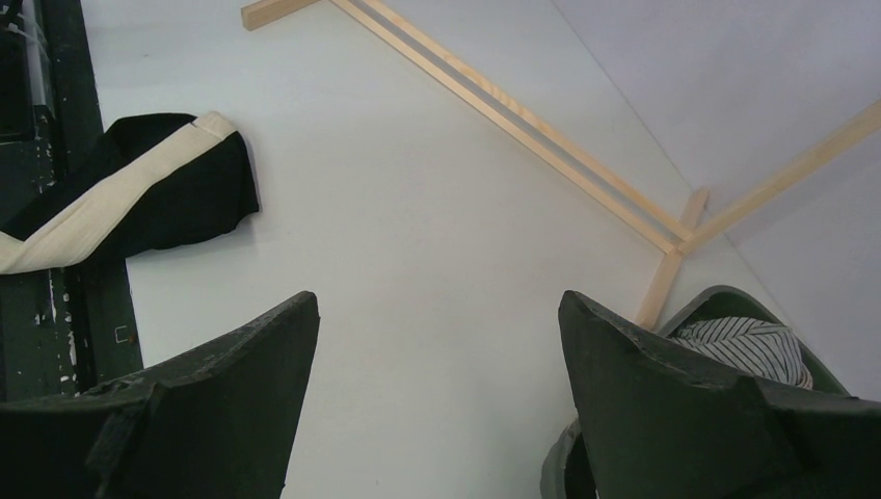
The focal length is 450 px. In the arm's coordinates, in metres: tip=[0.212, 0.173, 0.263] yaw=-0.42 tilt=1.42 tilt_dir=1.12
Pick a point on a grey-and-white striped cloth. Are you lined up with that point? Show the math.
Grey-and-white striped cloth: pixel (750, 343)
Going straight down, the gripper lands at: (363, 423)
Offset right in the picture ≈ 0.330 m
Offset up in the picture ≈ 0.066 m
Picture right, in the arm's axes = (cos(yaw), sin(yaw)) = (cos(-0.42), sin(-0.42)) = (0.913, -0.408)
Picture up, in the arm's axes = (-sin(yaw), cos(yaw)) = (0.408, 0.913)
Move = offset right × picture right + offset up × picture up = 0.330 × (0.913, -0.408) + 0.066 × (0.408, 0.913) = (0.328, -0.074) m
Goal = tip + move = (0.212, 0.173) + (0.328, -0.074) = (0.540, 0.099) m
Length of the move = √(0.328² + (-0.074)²) = 0.336 m
Lined up (within 0.02 m)? 0.336 ≥ 0.02, so no
